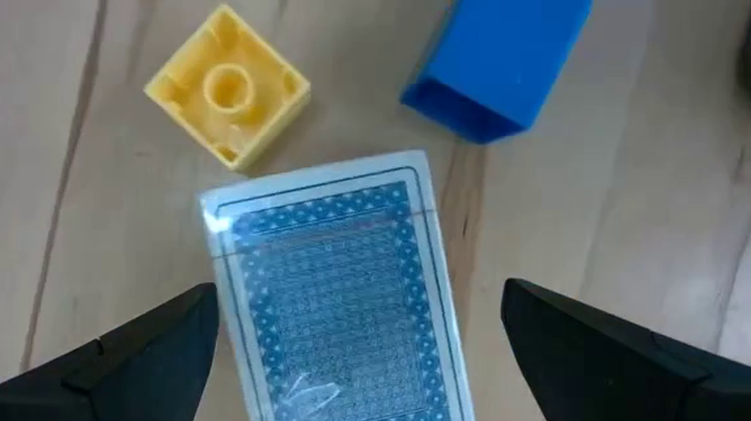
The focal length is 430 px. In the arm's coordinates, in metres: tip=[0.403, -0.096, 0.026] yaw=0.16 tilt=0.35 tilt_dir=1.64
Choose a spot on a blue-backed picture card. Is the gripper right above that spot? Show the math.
Blue-backed picture card: pixel (332, 307)
Going straight down, the gripper lands at: (368, 300)
Offset right in the picture ≈ -0.010 m
Offset up in the picture ≈ -0.001 m
Picture right, in the arm's axes = (cos(yaw), sin(yaw)) = (cos(0.16), sin(0.16)) = (0.987, 0.159)
Picture up, in the arm's axes = (-sin(yaw), cos(yaw)) = (-0.159, 0.987)
Move = offset right · picture right + offset up · picture up = -0.010 · (0.987, 0.159) + (-0.001) · (-0.159, 0.987) = (-0.010, -0.003) m
Goal = tip + move = (0.403, -0.096) + (-0.010, -0.003) = (0.393, -0.099) m
Distance to move = √((-0.010)² + (-0.003)²) = 0.010 m
Lined up (within 0.02 m)? 0.010 < 0.02, so yes
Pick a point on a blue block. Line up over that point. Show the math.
Blue block: pixel (504, 66)
Going straight down, the gripper lands at: (368, 300)
Offset right in the picture ≈ 0.034 m
Offset up in the picture ≈ 0.062 m
Picture right, in the arm's axes = (cos(yaw), sin(yaw)) = (cos(0.16), sin(0.16)) = (0.987, 0.159)
Picture up, in the arm's axes = (-sin(yaw), cos(yaw)) = (-0.159, 0.987)
Move = offset right · picture right + offset up · picture up = 0.034 · (0.987, 0.159) + 0.062 · (-0.159, 0.987) = (0.024, 0.067) m
Goal = tip + move = (0.403, -0.096) + (0.024, 0.067) = (0.427, -0.029) m
Distance to move = √(0.024² + 0.067²) = 0.071 m
Lined up already (within 0.02 m)? 0.071 ≥ 0.02, so no
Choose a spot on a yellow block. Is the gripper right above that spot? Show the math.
Yellow block: pixel (228, 85)
Going straight down, the gripper lands at: (368, 300)
Offset right in the picture ≈ -0.038 m
Offset up in the picture ≈ 0.059 m
Picture right, in the arm's axes = (cos(yaw), sin(yaw)) = (cos(0.16), sin(0.16)) = (0.987, 0.159)
Picture up, in the arm's axes = (-sin(yaw), cos(yaw)) = (-0.159, 0.987)
Move = offset right · picture right + offset up · picture up = -0.038 · (0.987, 0.159) + 0.059 · (-0.159, 0.987) = (-0.047, 0.052) m
Goal = tip + move = (0.403, -0.096) + (-0.047, 0.052) = (0.356, -0.044) m
Distance to move = √((-0.047)² + 0.052²) = 0.070 m
Lined up (within 0.02 m)? 0.070 ≥ 0.02, so no
